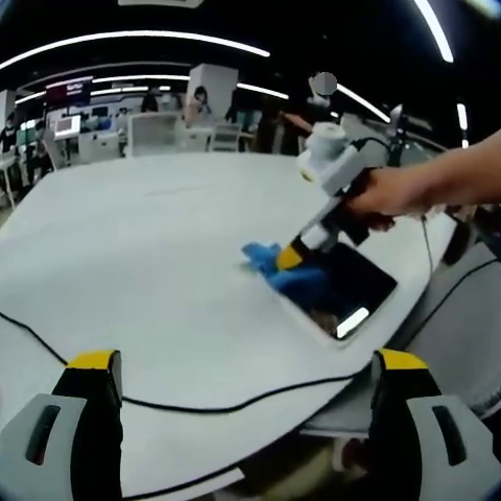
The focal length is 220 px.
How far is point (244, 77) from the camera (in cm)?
306.9
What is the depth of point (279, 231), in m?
0.454
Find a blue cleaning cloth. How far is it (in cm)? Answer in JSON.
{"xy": [304, 284], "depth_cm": 29.1}
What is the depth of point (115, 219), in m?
0.417
